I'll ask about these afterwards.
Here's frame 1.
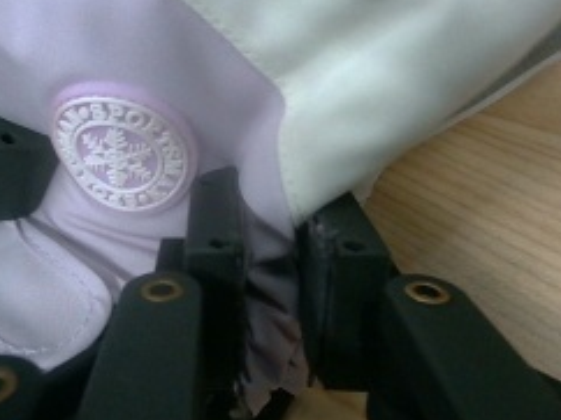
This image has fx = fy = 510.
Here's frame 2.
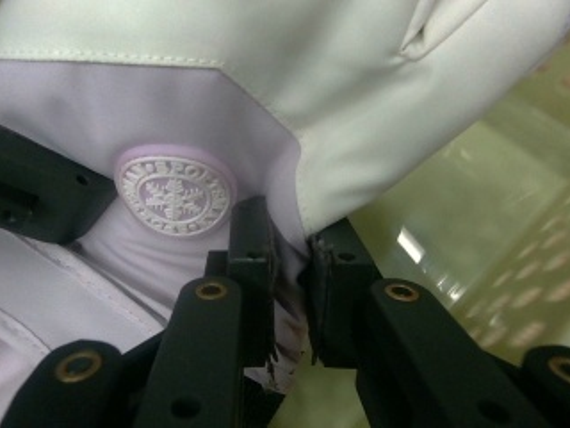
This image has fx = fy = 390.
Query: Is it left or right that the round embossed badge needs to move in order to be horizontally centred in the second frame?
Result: right
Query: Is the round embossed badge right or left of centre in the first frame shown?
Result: left
